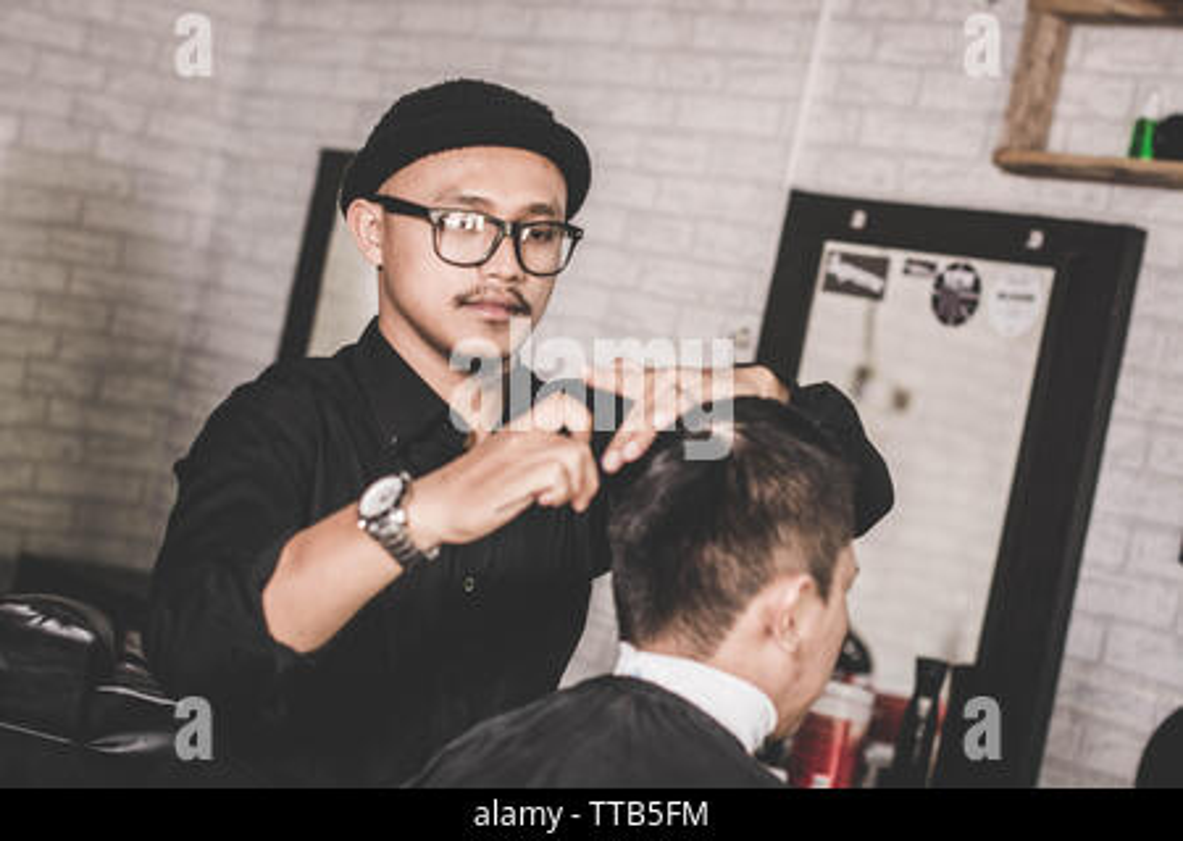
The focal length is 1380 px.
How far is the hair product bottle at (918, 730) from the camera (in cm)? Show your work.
Opposite edges: (939, 659), (906, 787)
Physical size ≈ 28.5 cm
Apparent size = sqrt((939 - 906)^2 + (787 - 659)^2) = 132 px
Depth = focal length * physical size / apparent size = 1380 * 28.5 / 132 = 298.0 cm
